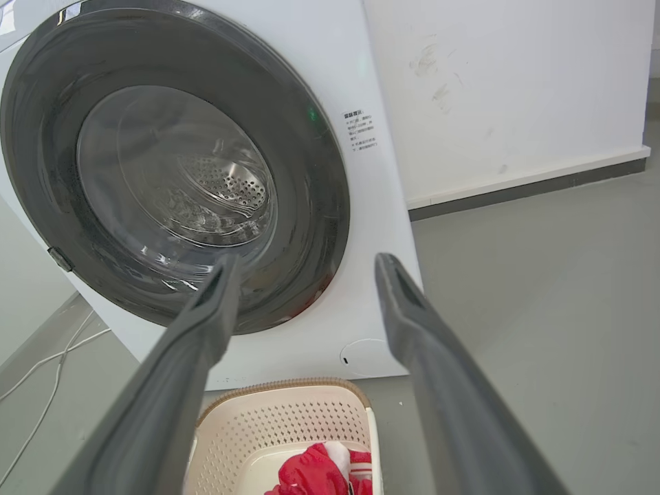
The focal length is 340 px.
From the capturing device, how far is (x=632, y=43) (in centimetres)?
84.1

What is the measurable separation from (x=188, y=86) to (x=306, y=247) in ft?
0.800

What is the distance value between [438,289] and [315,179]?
1.908 feet

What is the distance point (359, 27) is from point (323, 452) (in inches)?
22.69

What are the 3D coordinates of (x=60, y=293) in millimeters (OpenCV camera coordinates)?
(-1067, 183, 1253)

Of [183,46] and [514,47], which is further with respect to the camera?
[514,47]

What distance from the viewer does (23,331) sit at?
111.0 centimetres

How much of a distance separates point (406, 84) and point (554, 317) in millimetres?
657

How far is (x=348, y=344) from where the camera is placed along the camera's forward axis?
62.4 centimetres

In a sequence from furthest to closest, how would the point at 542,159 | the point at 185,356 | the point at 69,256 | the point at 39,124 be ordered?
1. the point at 542,159
2. the point at 69,256
3. the point at 39,124
4. the point at 185,356

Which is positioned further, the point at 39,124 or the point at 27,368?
the point at 27,368

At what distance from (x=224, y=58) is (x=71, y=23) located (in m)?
0.170

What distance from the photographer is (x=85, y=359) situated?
3.452 ft

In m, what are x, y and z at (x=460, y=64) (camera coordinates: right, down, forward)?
(0.331, -0.464, 0.883)

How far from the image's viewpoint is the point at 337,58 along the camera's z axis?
1.198 ft

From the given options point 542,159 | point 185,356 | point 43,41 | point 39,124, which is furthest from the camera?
point 542,159

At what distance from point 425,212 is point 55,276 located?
4.603 feet

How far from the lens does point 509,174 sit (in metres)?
1.032

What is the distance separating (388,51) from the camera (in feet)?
2.860

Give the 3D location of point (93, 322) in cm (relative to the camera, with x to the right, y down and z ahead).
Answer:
(-89.6, 28.7, 121.4)

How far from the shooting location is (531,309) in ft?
2.448

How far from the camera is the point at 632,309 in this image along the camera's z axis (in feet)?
2.233

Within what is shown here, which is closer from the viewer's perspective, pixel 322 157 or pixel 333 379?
pixel 322 157
